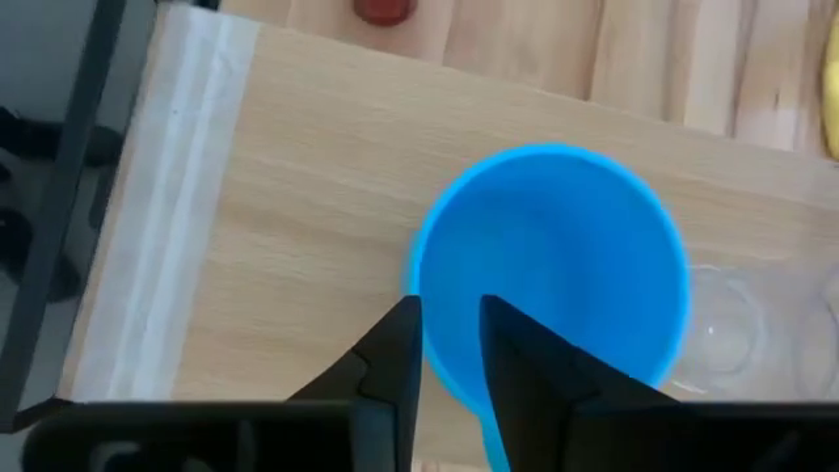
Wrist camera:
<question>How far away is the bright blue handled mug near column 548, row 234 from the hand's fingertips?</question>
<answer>About 10.0 cm straight-line.</answer>
